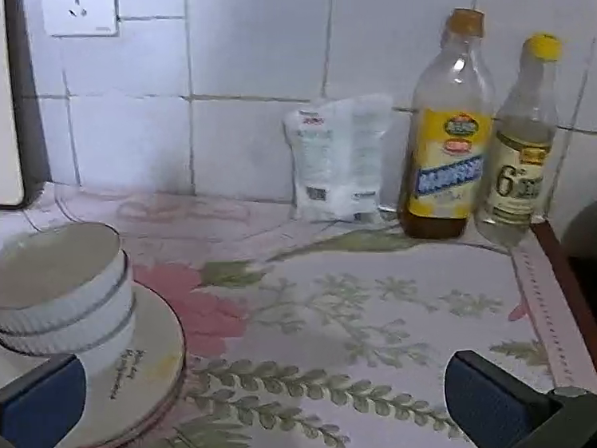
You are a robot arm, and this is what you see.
Before I do anything, I need to know how wide the white packet at [335, 139] is. No need to be exact.
Answer:
around 4 in
Could you estimate how far the white packet at [335, 139] is from the camera? No need to be exact.
Answer:
around 26 in
What distance separates the floral oilcloth at [322, 334] from the camera? No need to be exact.
Answer:
around 22 in
